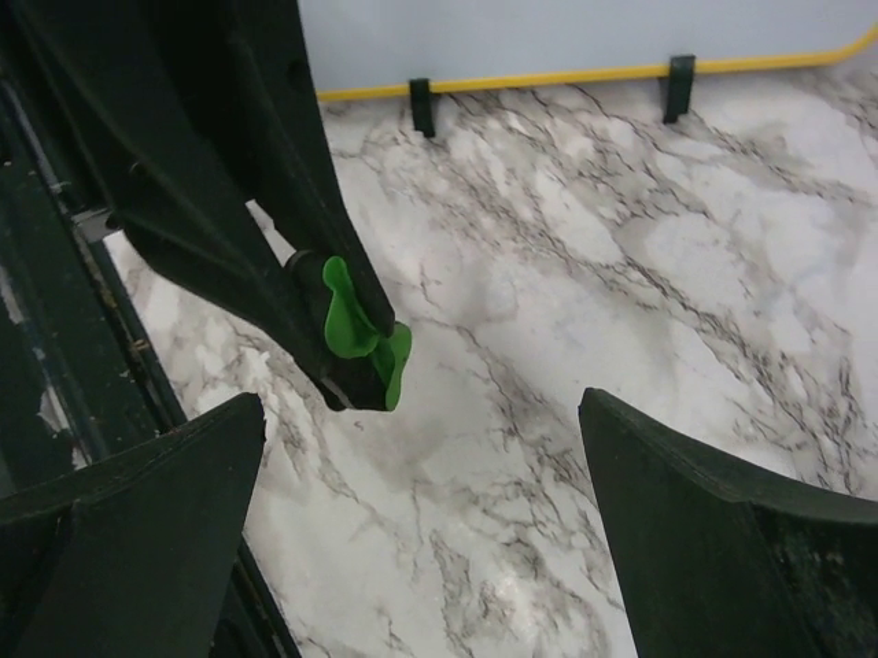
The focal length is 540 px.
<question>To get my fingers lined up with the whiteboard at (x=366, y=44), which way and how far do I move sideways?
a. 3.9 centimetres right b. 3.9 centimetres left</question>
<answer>b</answer>
